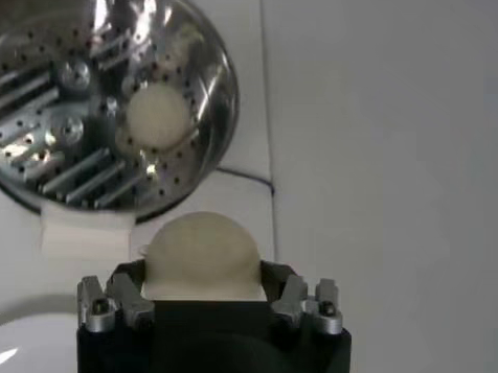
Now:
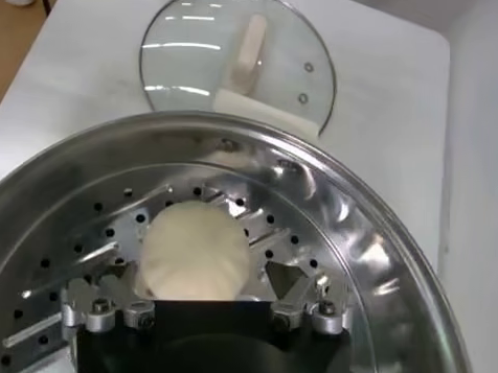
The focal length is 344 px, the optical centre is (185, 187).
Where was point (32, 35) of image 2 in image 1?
out of view
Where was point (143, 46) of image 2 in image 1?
out of view
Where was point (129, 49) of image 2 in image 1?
out of view
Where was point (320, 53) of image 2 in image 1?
out of view
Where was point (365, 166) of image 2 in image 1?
hidden
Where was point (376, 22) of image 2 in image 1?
out of view
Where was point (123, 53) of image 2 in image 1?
out of view
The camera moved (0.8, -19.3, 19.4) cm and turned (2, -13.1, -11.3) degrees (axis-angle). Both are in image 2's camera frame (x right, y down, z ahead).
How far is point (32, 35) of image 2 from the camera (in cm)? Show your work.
Same point in image 1: out of view, so can't triangulate
Depth by eye: about 131.8 cm
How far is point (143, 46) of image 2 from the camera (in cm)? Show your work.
Same point in image 1: out of view, so can't triangulate
Depth by eye: about 48.0 cm
